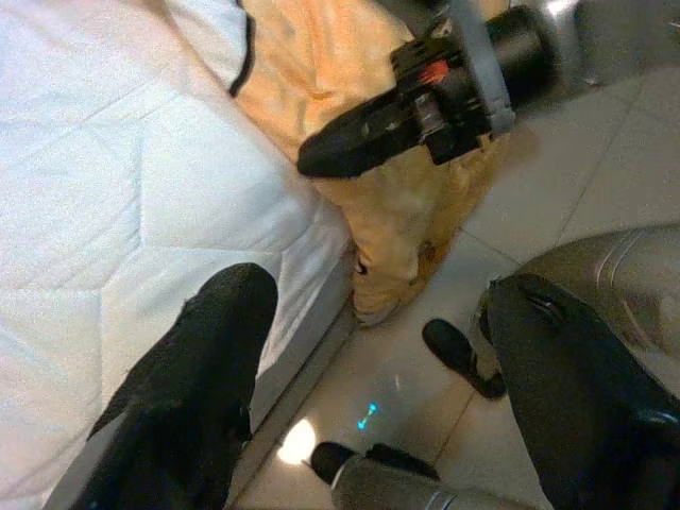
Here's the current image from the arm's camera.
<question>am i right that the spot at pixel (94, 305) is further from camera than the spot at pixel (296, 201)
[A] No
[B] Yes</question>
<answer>[A] No</answer>
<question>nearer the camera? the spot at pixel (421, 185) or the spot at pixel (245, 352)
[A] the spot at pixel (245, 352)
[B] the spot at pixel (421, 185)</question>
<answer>[A] the spot at pixel (245, 352)</answer>
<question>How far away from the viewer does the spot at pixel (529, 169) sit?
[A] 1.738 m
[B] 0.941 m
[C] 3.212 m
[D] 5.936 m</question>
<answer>[B] 0.941 m</answer>
